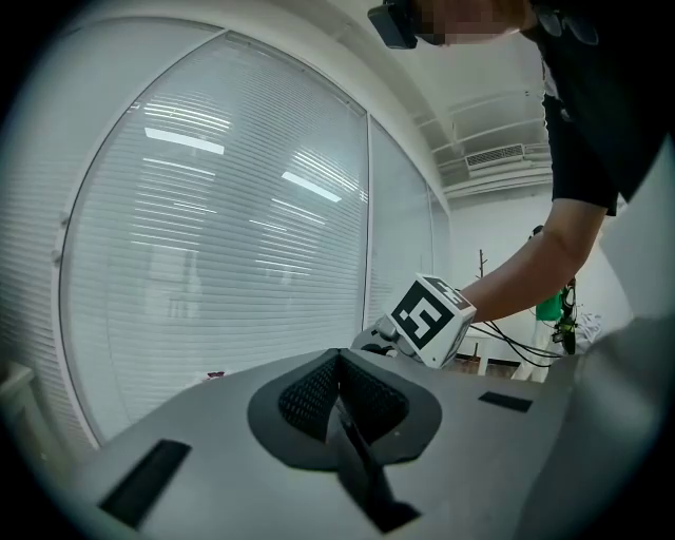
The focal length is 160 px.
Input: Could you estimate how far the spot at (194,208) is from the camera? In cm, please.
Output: 33.4 centimeters
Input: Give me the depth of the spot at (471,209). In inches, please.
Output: 85.4 inches
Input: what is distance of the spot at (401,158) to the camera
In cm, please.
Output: 116.2 centimeters
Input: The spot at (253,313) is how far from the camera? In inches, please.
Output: 17.8 inches
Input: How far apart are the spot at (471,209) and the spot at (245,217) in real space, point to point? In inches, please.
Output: 127.9 inches
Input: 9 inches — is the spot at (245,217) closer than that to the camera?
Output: No
